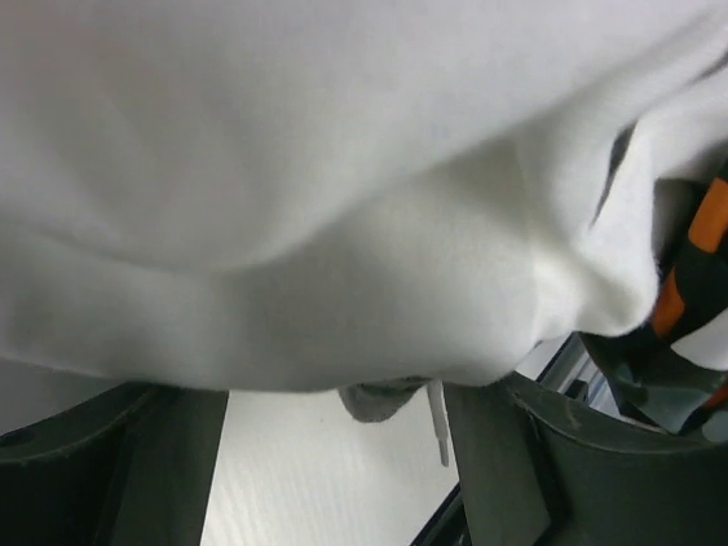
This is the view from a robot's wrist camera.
<question>Give me the range from the camera to the point at x=320, y=168. I need it in centimeters. Return JSON.</question>
<answer>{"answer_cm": 7.2}</answer>
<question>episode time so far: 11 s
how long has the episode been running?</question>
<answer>It's been running for 11 seconds.</answer>
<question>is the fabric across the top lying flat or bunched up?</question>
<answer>bunched up, with folds</answer>
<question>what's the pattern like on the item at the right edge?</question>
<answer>multicoloured patches, including orange, black and white</answer>
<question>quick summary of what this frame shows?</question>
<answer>A close-up of pale, draped fabric filling most of the view, with dark gripper fingers at the bottom, a light surface below and a multicoloured item at the right.</answer>
